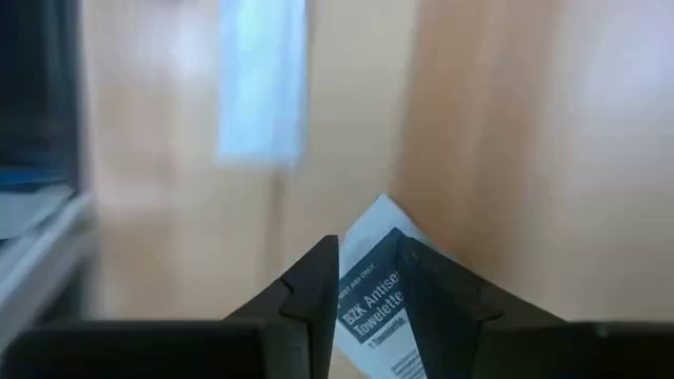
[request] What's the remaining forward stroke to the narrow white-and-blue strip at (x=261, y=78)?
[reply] 1.2 cm
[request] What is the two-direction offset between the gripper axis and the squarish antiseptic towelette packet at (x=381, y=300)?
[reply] 0.3 cm right, 1.2 cm down
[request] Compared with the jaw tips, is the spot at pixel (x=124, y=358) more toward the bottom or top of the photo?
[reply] bottom
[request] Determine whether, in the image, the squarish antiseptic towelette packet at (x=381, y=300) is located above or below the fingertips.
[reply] below
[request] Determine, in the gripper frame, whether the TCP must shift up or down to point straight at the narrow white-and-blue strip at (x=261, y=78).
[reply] up
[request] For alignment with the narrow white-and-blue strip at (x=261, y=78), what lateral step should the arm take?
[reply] 3.4 cm left
